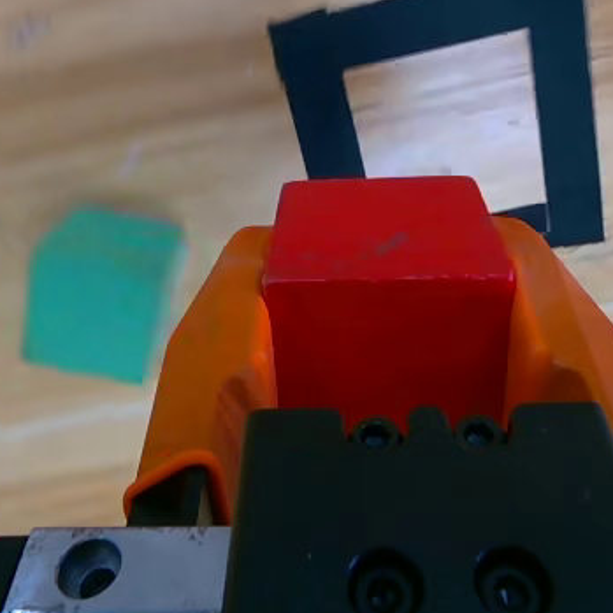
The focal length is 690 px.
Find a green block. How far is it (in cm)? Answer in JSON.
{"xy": [102, 266], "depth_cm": 21.1}
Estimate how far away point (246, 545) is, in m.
0.066
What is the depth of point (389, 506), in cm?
6.9
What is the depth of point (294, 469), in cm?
7.4
